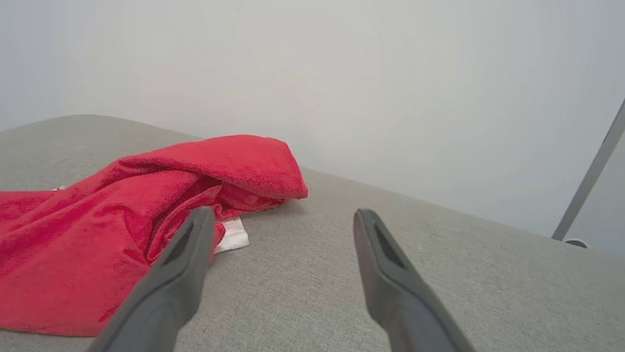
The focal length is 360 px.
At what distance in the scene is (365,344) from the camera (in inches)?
10.16

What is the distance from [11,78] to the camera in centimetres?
90.0

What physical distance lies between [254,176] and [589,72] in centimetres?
52.4

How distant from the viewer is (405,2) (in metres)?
0.58

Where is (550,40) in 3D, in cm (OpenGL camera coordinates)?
(34.6, 19.7, -53.5)

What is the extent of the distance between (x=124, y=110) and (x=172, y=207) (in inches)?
29.18

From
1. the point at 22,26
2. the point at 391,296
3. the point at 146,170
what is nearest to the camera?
the point at 391,296

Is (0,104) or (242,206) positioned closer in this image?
(242,206)

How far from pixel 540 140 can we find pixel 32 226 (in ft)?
2.21

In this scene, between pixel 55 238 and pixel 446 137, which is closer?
pixel 55 238

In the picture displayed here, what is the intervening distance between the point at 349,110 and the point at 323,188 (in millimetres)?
274

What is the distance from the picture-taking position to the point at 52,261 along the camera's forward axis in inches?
8.75

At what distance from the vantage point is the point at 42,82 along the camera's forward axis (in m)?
0.85

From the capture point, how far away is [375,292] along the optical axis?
88 millimetres

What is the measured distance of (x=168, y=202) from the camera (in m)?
0.27

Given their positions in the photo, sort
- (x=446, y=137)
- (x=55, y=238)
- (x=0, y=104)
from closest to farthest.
(x=55, y=238), (x=446, y=137), (x=0, y=104)

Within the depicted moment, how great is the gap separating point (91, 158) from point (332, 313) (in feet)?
1.19

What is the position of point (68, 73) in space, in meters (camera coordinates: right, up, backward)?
(-0.637, 0.266, -0.858)

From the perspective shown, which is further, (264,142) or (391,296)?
(264,142)

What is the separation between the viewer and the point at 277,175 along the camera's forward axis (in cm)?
33.2

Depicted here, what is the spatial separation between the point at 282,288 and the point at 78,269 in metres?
0.15

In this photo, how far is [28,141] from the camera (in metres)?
0.47

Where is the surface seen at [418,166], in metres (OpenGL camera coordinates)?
(0.195, 0.017, -0.682)
